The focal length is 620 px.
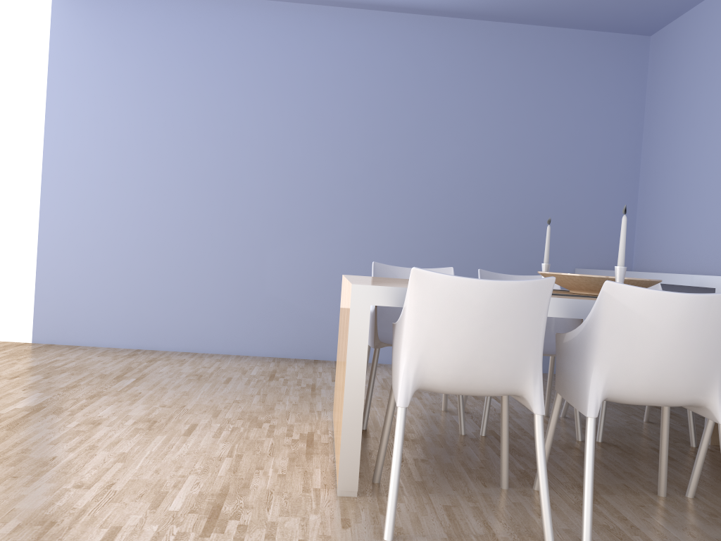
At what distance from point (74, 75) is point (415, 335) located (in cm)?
395

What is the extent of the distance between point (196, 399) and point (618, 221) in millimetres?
3484

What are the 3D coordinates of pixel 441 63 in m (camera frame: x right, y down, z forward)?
(0.62, -1.59, 4.80)

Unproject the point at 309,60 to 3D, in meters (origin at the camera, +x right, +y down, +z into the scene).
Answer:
(-0.39, -1.59, 4.75)

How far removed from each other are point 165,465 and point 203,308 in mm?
2535

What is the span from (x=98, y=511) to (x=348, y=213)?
322cm

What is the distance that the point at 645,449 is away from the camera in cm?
295

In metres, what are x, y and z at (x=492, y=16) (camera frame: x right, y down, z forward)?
(1.00, -1.92, 4.73)

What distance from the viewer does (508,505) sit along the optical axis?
2.13 metres

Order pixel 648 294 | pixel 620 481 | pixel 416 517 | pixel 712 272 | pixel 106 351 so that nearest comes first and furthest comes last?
pixel 648 294, pixel 416 517, pixel 620 481, pixel 712 272, pixel 106 351

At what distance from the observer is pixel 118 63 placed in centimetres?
466

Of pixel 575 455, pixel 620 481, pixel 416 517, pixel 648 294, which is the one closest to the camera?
pixel 648 294

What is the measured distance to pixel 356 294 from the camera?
2.09 m

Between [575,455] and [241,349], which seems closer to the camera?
[575,455]

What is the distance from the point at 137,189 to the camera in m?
4.69

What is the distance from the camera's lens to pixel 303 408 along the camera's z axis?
3275mm

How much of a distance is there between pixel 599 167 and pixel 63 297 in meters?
4.23

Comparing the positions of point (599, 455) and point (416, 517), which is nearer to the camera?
point (416, 517)

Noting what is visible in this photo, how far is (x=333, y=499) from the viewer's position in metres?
2.08

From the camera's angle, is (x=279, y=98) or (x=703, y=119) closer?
(x=703, y=119)

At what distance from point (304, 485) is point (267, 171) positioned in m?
3.01

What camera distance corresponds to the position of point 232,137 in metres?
4.72

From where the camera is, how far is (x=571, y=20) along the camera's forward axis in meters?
4.70
